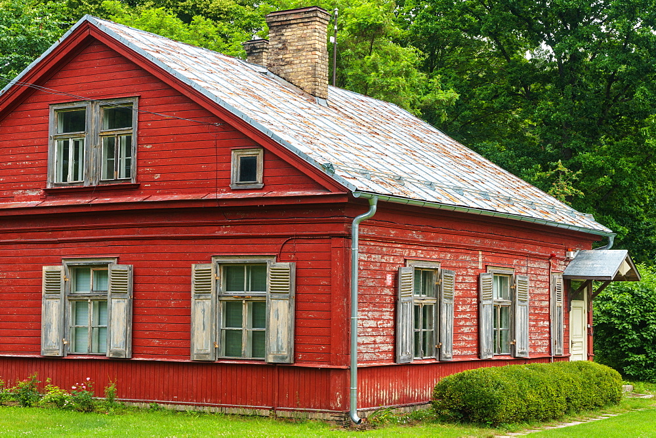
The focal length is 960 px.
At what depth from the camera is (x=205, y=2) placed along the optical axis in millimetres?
41000

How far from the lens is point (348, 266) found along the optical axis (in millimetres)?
15000

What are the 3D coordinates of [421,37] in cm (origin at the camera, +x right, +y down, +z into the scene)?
(376, -730, 3859)

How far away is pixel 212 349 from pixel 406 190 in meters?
4.15

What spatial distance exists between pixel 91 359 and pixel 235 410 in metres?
3.07

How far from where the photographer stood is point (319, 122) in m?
18.2

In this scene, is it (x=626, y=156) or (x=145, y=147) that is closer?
(x=145, y=147)

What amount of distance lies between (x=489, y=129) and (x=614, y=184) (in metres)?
7.30

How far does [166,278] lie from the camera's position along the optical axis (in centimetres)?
1638

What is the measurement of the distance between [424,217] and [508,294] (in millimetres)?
3693

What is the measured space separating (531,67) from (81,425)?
2537cm

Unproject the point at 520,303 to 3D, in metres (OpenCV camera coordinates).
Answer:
(3.96, 1.73, 19.73)

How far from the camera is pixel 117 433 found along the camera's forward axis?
44.1 feet

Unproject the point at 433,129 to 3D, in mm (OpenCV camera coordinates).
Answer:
(2793, -2361, 25297)

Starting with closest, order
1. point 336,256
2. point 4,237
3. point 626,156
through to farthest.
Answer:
point 336,256, point 4,237, point 626,156

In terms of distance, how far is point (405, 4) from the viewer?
39.8m

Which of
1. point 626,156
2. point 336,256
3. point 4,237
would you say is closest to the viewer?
point 336,256

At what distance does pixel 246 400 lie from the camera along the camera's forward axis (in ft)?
50.6

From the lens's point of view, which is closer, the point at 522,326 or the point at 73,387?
the point at 73,387

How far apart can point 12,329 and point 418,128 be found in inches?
439

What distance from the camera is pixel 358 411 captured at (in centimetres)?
1500

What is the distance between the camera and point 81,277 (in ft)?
56.8
